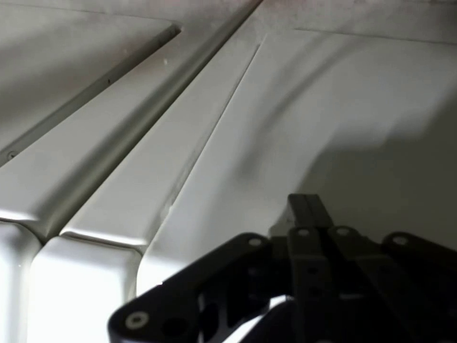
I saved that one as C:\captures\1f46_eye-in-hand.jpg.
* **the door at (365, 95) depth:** 35.1 cm
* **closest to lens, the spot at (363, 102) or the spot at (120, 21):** the spot at (363, 102)
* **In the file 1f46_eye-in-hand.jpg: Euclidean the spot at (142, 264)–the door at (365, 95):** 27.9 cm
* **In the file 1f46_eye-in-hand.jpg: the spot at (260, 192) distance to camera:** 22.4 cm
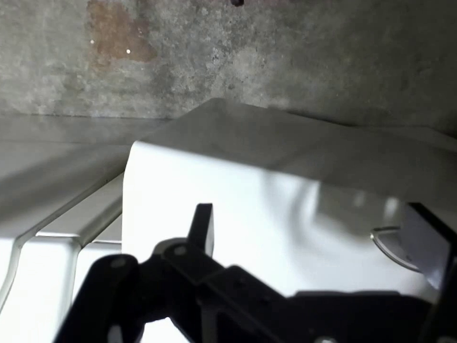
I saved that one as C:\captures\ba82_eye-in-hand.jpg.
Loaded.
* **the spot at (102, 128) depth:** 101.9 cm
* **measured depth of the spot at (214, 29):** 106.3 cm
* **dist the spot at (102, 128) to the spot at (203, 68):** 35.3 cm
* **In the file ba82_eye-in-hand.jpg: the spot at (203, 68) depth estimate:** 109.9 cm
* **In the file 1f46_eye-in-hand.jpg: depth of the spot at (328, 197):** 22.2 cm
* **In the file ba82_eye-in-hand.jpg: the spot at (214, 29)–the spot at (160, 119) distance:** 33.0 cm
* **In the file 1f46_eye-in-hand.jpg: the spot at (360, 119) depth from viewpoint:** 31.0 cm
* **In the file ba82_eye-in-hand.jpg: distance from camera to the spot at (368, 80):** 104.7 cm
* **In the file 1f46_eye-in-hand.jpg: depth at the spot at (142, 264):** 18.5 cm
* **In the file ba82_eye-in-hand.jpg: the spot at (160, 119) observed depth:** 116.0 cm
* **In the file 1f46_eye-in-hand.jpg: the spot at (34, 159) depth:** 24.1 cm
